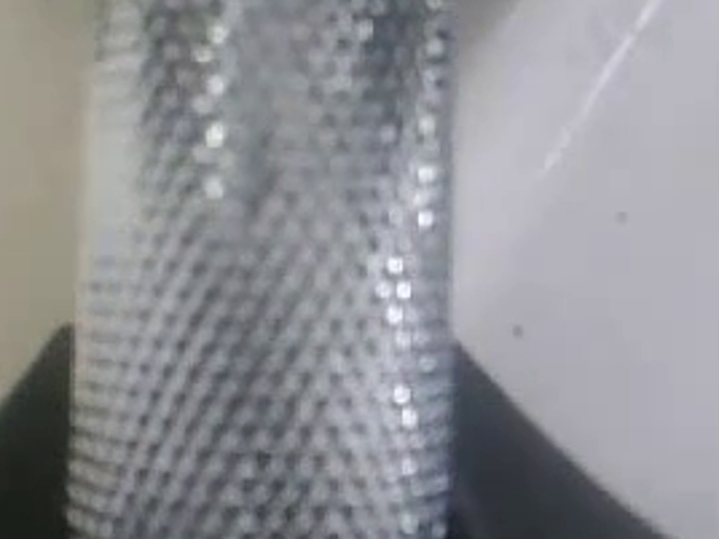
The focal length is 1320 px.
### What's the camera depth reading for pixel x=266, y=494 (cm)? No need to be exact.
8 centimeters, roughly.

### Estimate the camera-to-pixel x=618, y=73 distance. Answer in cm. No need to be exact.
Around 13 centimeters.

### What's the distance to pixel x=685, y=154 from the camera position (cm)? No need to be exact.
The depth is 13 centimeters.

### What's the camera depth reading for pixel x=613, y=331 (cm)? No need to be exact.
Close to 13 centimeters.

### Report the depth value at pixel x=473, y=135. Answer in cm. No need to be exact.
13 centimeters or so.

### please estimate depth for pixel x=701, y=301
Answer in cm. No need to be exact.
Its depth is about 13 centimeters.

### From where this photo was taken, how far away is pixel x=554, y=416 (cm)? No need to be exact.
Approximately 13 centimeters.

